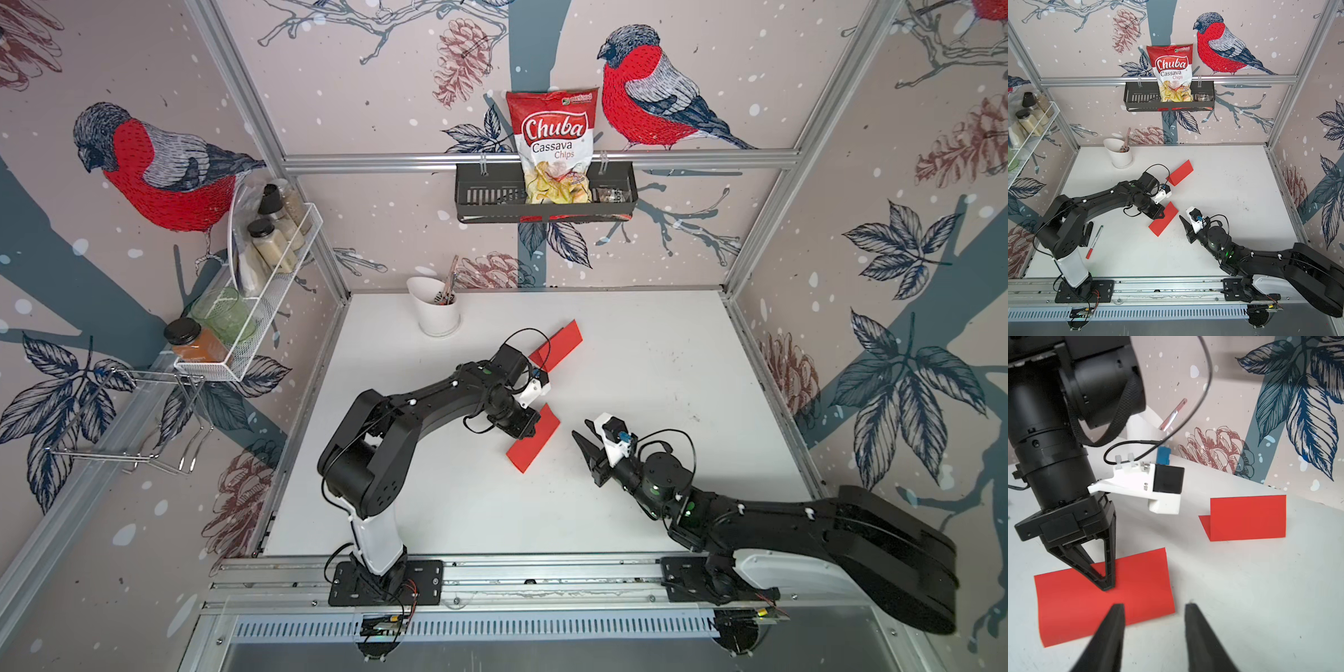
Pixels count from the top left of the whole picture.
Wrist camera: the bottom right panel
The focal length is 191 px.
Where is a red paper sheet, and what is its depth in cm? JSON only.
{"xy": [1082, 612], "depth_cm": 19.7}
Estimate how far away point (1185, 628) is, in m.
0.09
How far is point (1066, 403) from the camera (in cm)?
15.7
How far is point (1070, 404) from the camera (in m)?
0.15
